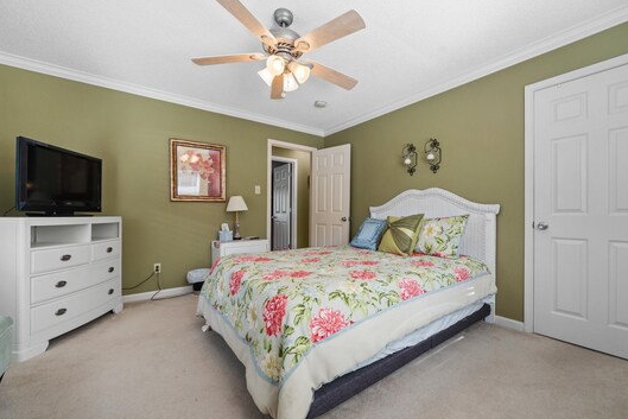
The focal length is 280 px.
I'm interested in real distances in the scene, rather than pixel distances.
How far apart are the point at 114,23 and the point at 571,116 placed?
11.9ft

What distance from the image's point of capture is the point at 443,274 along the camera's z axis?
6.49ft

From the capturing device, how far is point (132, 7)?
2032 millimetres

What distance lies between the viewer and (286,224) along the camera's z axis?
580 cm

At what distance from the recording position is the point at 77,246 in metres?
2.48

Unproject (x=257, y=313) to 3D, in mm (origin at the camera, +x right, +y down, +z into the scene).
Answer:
(-291, 551, 1508)

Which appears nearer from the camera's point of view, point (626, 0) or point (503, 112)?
point (626, 0)

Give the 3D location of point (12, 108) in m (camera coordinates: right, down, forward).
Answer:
(-2.83, -0.96, 2.83)

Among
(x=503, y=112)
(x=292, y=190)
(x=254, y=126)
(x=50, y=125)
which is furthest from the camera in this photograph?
(x=292, y=190)

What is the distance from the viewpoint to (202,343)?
2.28 meters

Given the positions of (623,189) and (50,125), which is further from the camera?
(50,125)

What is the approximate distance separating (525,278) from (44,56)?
4.85 meters

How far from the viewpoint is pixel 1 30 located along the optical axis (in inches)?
94.0

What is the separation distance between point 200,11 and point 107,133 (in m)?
2.02

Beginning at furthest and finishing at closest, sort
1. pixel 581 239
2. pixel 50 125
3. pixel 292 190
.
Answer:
pixel 292 190, pixel 50 125, pixel 581 239

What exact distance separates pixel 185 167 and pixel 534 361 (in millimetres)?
4018

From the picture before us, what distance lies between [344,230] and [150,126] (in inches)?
113

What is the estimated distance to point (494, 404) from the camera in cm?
145

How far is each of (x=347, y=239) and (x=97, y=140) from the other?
3246 mm

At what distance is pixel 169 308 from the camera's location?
10.3 ft

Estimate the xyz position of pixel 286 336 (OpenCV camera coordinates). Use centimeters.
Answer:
(-11, 56, 125)

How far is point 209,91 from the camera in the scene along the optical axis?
3.43m
